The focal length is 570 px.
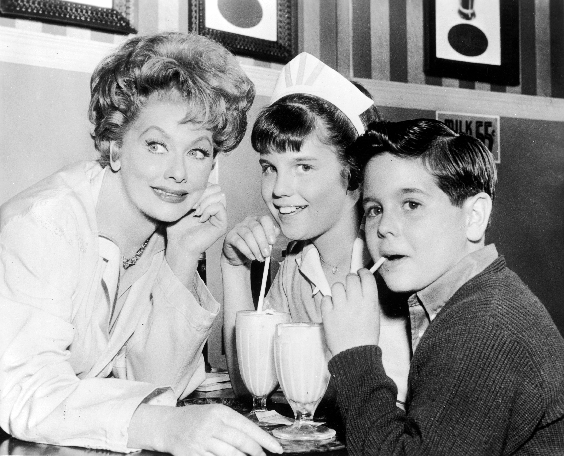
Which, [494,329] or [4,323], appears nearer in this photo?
[494,329]

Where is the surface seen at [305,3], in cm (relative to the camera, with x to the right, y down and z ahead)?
(13, -129, 329)

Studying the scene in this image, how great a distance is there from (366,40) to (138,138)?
2.36m

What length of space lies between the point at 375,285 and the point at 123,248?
32.5 inches

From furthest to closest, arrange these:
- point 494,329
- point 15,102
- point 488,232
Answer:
1. point 488,232
2. point 15,102
3. point 494,329

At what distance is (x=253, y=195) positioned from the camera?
3.05m

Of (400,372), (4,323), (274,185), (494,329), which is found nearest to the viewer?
(494,329)

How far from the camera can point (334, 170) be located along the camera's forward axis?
1.68 metres

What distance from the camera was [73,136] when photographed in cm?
268

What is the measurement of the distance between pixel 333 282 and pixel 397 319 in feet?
0.94

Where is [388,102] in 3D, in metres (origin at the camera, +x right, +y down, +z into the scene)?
(0.66, -0.78, 3.54)

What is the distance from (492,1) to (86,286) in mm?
3170

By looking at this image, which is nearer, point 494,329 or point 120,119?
point 494,329

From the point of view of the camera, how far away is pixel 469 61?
3.71 meters

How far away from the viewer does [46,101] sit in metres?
2.64

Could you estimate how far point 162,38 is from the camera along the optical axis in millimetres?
1590

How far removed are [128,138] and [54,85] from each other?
1366 mm

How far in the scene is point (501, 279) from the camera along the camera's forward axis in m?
1.01

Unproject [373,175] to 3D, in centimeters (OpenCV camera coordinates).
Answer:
(20, -11, 125)

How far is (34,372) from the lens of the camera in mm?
1026

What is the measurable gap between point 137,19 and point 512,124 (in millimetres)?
2510

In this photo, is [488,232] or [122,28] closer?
[122,28]

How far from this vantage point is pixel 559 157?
3955 millimetres
